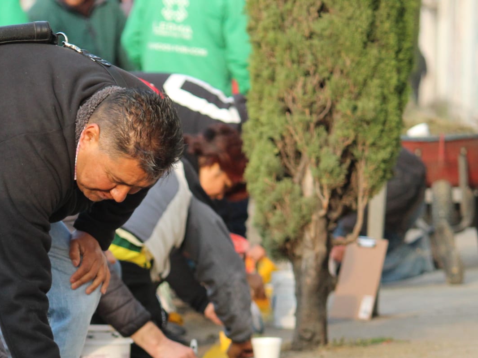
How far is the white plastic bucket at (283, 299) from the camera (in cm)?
1310.2
